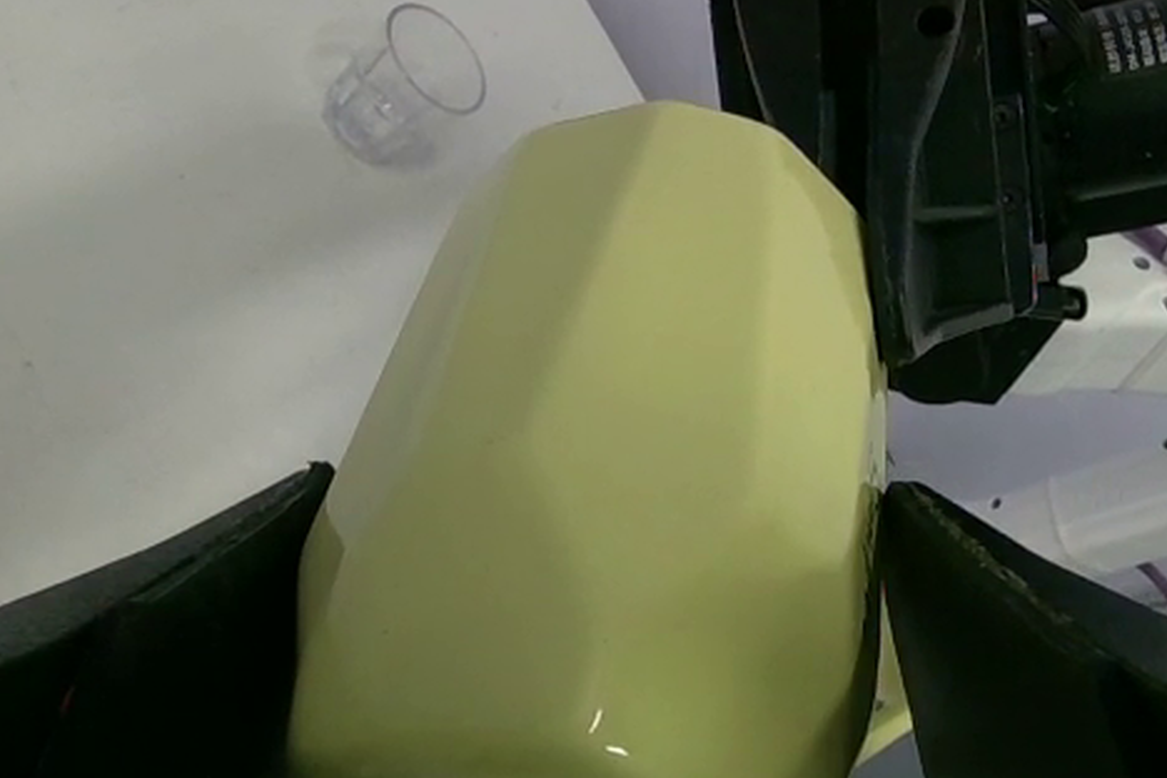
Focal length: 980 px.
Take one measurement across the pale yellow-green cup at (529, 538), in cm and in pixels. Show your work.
Actual span ≈ 7.1 cm
Edge pixels: (310, 538), (871, 538)
Span in the image = 871 − 310 = 561 px
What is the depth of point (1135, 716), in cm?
7.3
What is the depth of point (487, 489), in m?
0.106
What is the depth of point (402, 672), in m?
0.098
